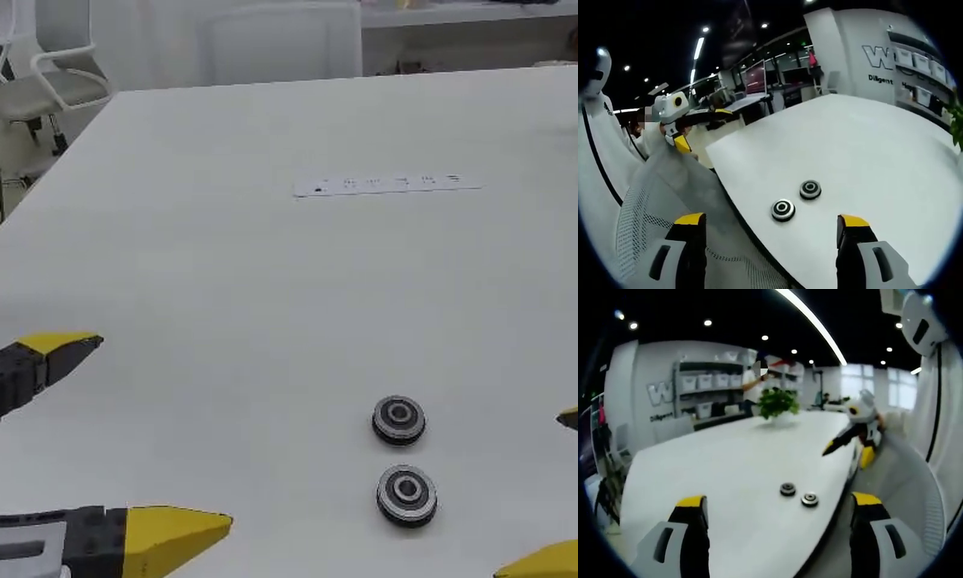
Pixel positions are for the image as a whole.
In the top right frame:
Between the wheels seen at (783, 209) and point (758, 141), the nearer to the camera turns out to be the wheels seen at (783, 209).
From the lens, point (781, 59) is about 3.251 m away.
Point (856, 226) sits 0.069 m from the camera.
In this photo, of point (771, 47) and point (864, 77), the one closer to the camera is point (864, 77).
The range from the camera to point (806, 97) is 2.344 m.
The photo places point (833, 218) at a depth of 0.184 m.
